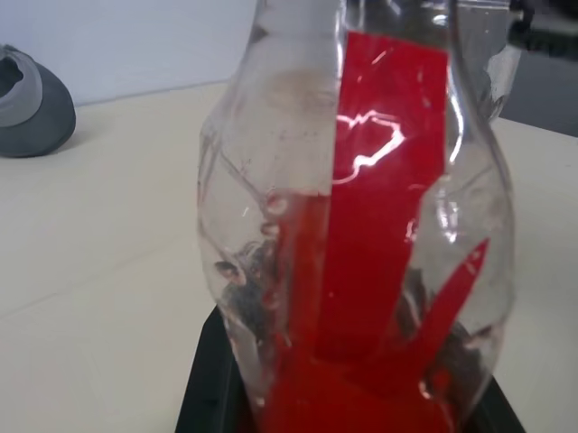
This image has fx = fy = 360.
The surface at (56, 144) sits 0.402 metres from the camera.
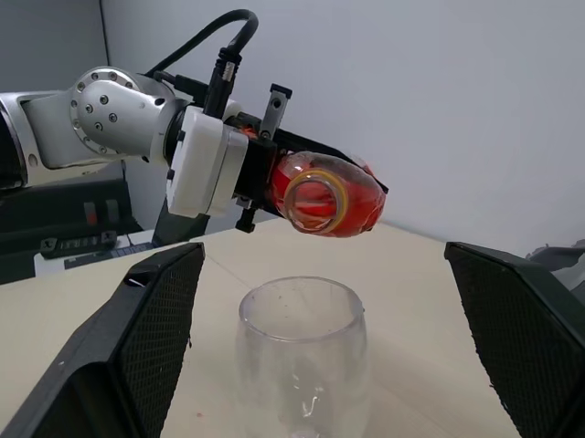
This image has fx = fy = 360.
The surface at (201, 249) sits 0.100 metres from the camera.
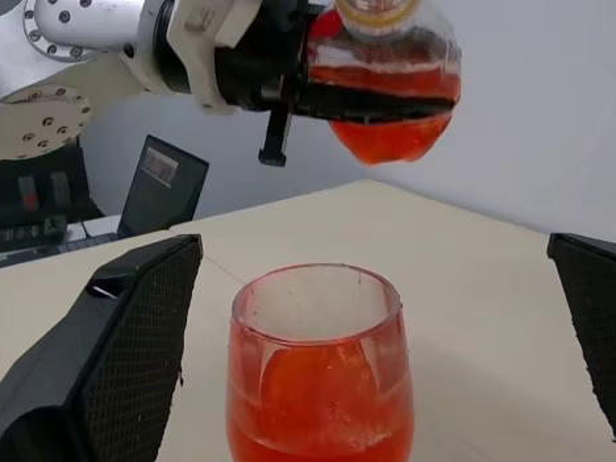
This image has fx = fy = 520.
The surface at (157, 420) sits 0.079 metres from the camera.
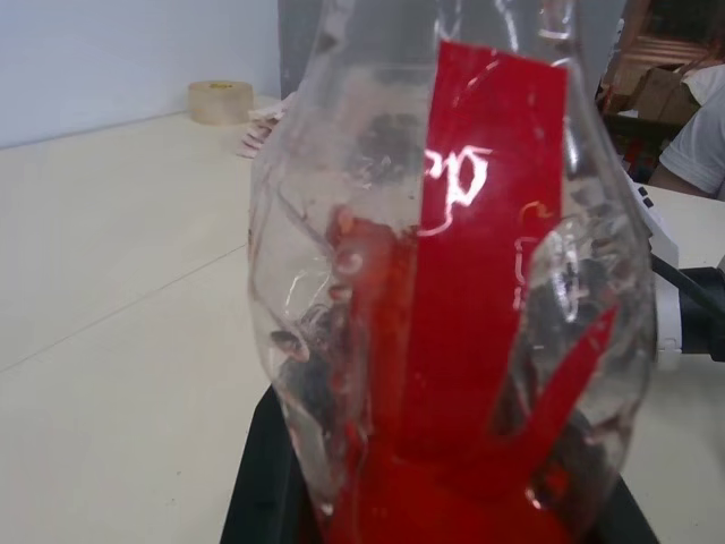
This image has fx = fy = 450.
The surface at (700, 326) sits 0.236 metres from the camera.
